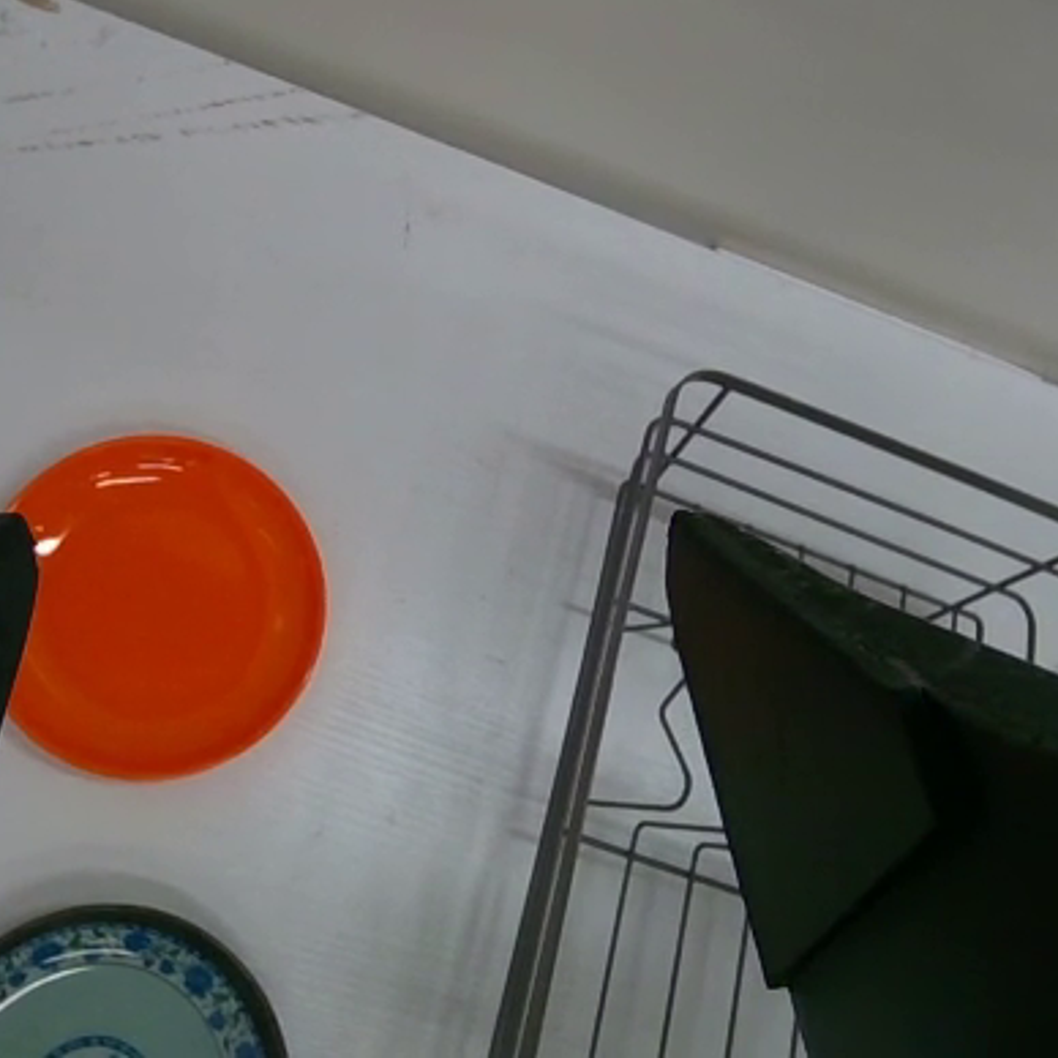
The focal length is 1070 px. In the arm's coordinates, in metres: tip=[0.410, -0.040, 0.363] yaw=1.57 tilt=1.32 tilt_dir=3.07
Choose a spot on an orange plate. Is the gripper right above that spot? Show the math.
Orange plate: pixel (178, 620)
Where the gripper would land: (173, 774)
Error right in the picture ~ -0.003 m
Error up in the picture ~ 0.066 m
Picture right, in the arm's axes = (cos(yaw), sin(yaw)) = (cos(1.57), sin(1.57)) = (0.001, 1.000)
Picture up, in the arm's axes = (-sin(yaw), cos(yaw)) = (-1.000, 0.001)
Move = error right * picture right + error up * picture up = -0.003 * (0.001, 1.000) + 0.066 * (-1.000, 0.001) = (-0.066, -0.003) m
New position = tip + move = (0.410, -0.040) + (-0.066, -0.003) = (0.344, -0.043) m
Length of the move = sqrt((-0.066)**2 + (-0.003)**2) = 0.066 m
Lined up (within 0.02 m)? 0.066 >= 0.02, so no
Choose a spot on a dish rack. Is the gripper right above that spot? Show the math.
Dish rack: pixel (633, 961)
Where the gripper would land: (173, 774)
Error right in the picture ~ 0.207 m
Error up in the picture ~ -0.077 m
Picture right, in the arm's axes = (cos(yaw), sin(yaw)) = (cos(1.57), sin(1.57)) = (0.001, 1.000)
Picture up, in the arm's axes = (-sin(yaw), cos(yaw)) = (-1.000, 0.001)
Move = error right * picture right + error up * picture up = 0.207 * (0.001, 1.000) + (-0.077) * (-1.000, 0.001) = (0.077, 0.207) m
New position = tip + move = (0.410, -0.040) + (0.077, 0.207) = (0.487, 0.167) m
Length of the move = sqrt(0.077**2 + 0.207**2) = 0.221 m
Lined up (within 0.02 m)? 0.221 >= 0.02, so no
